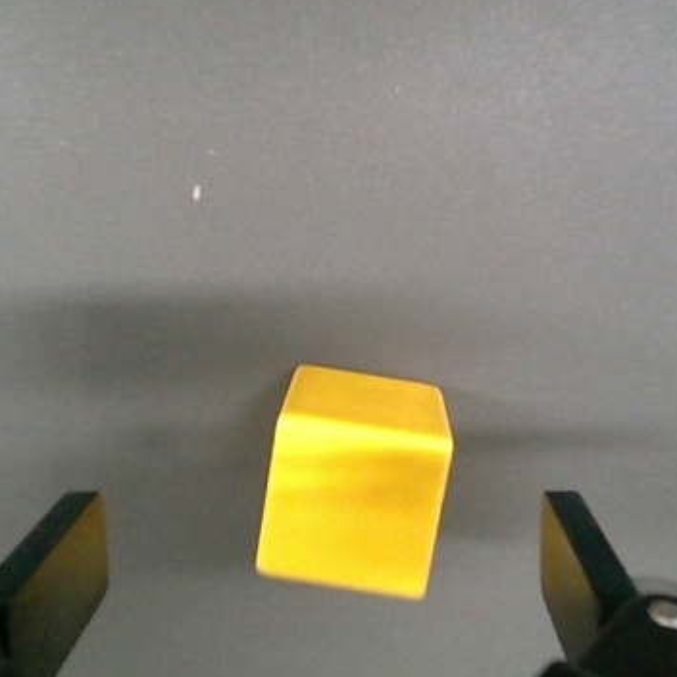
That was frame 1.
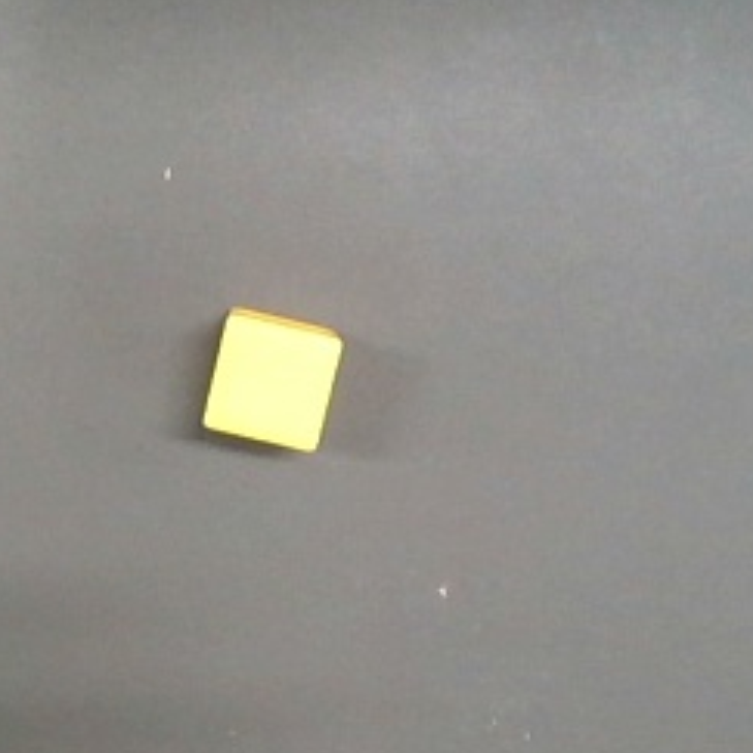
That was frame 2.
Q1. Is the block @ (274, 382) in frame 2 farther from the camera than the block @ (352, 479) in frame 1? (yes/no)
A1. yes

